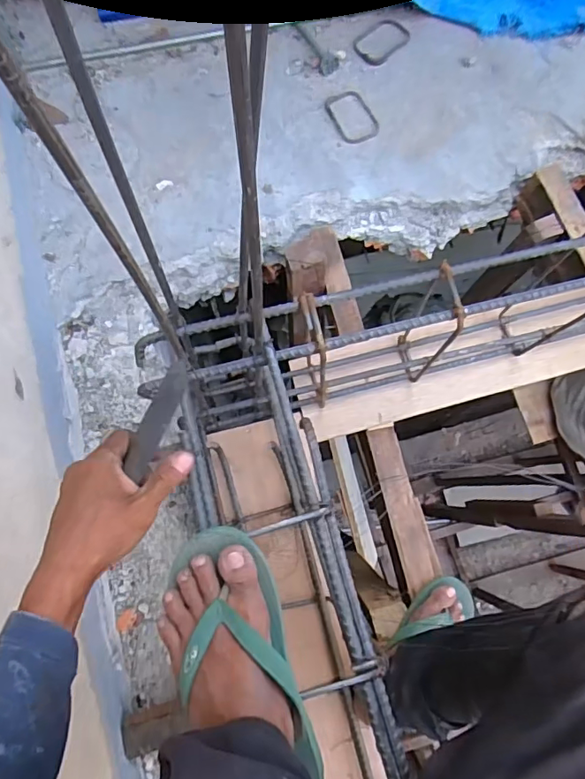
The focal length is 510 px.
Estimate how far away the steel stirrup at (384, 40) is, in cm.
115.0
